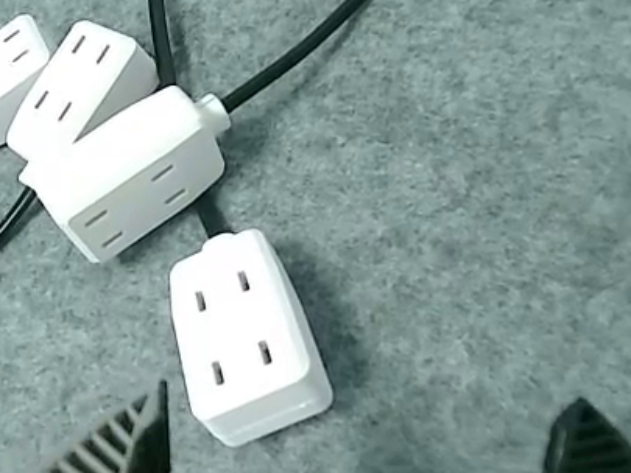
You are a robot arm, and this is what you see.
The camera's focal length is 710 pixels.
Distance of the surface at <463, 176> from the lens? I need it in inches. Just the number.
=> 7.2
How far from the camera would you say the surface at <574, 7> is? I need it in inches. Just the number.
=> 7.7
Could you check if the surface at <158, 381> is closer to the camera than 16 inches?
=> yep
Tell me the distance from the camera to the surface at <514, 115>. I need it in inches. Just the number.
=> 7.3
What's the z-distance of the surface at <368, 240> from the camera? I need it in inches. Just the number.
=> 7.1
